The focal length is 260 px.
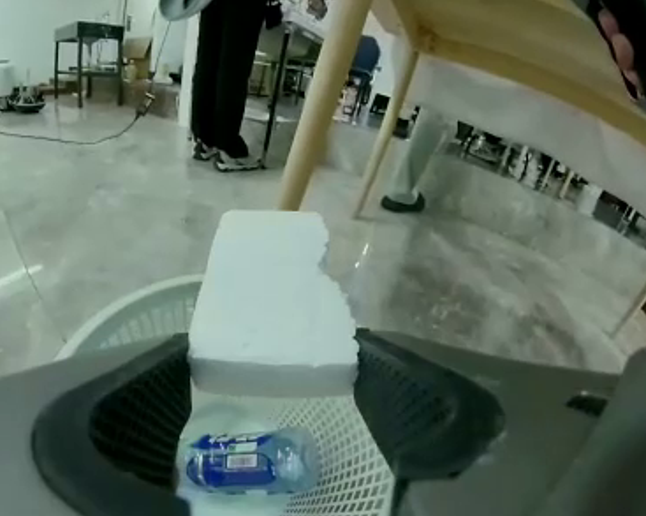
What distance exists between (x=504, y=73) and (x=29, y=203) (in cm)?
153.9

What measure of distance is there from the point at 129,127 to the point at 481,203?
228.4 centimetres

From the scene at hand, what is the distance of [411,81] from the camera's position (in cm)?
74.1

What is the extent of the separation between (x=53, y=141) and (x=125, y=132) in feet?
1.512

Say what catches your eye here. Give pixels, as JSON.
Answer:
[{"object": "bottle", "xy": [242, 462]}, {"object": "foam block", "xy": [268, 300]}]

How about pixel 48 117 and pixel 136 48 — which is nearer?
pixel 48 117

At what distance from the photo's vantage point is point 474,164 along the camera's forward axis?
4.444ft

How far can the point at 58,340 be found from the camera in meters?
0.324

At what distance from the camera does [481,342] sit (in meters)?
0.680

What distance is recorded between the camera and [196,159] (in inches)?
45.92

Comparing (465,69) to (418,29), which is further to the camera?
(465,69)

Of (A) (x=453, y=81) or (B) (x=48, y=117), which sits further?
(B) (x=48, y=117)

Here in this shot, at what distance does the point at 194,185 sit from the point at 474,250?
1211 millimetres

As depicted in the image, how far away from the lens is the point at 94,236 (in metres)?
0.538

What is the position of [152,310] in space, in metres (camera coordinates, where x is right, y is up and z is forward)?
(-0.155, -0.056, 0.218)

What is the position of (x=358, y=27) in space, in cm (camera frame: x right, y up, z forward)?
(6.1, 29.8, 27.3)

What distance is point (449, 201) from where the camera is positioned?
4.807ft

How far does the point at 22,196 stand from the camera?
524mm
